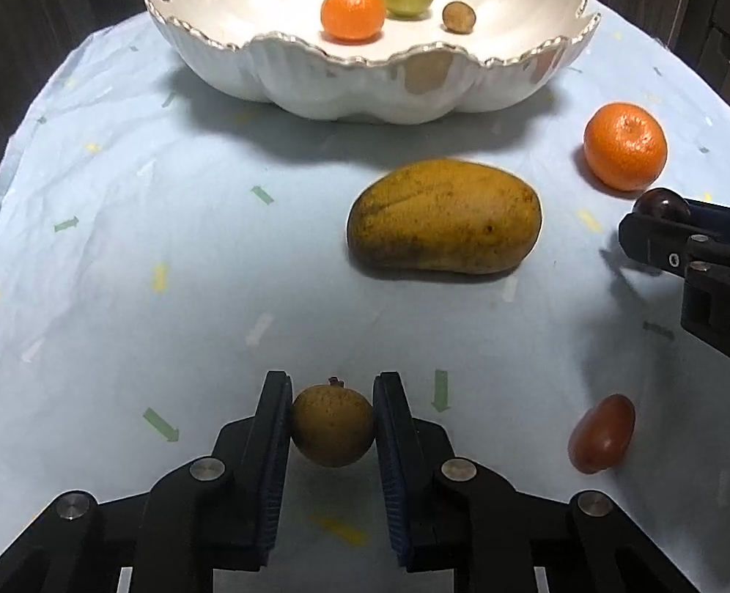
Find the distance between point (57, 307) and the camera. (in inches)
Estimated at 6.3 inches.
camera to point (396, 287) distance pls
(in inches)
Somewhere near 6.7 inches.
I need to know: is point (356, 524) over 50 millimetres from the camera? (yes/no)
Yes
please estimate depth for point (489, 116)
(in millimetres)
Around 238 millimetres.
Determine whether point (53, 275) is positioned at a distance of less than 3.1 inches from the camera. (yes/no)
No
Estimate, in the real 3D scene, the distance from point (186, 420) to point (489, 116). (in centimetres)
Looks like 21.9 centimetres.
